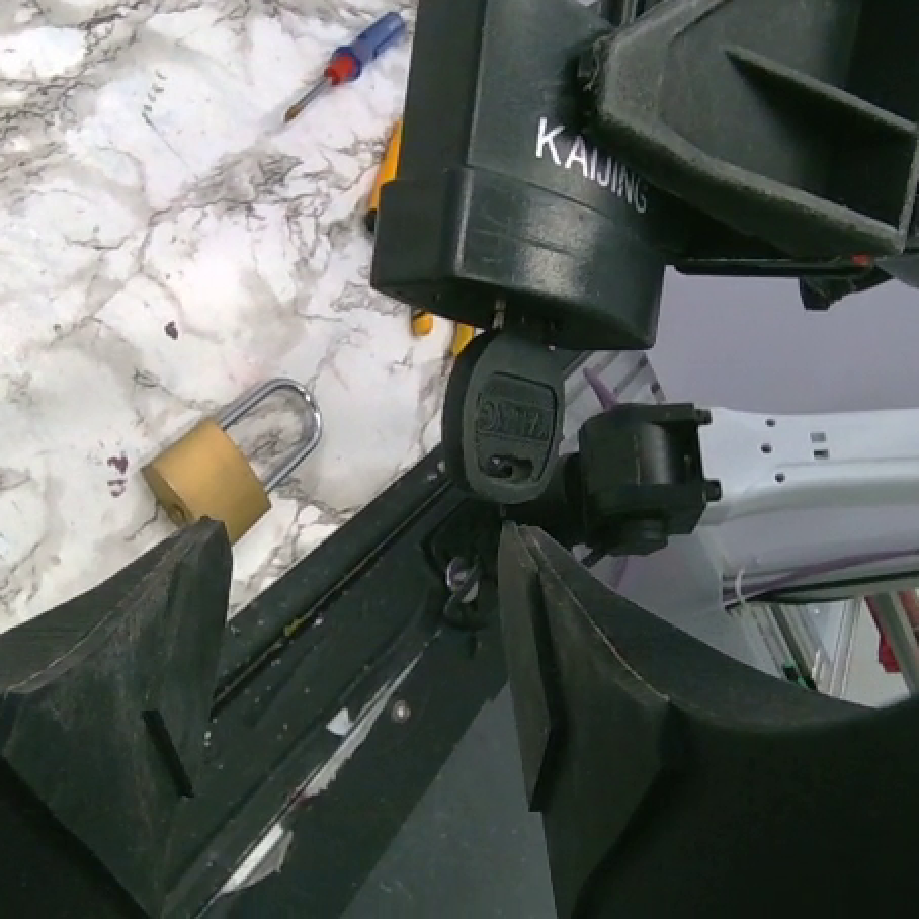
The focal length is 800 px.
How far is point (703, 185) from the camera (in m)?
0.134
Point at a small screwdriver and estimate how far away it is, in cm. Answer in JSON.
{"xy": [345, 67], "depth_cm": 54.1}
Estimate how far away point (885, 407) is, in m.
0.692
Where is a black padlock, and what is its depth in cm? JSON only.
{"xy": [517, 225], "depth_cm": 11.5}
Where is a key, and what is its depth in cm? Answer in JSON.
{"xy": [503, 413], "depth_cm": 13.0}
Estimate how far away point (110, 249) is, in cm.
39.3
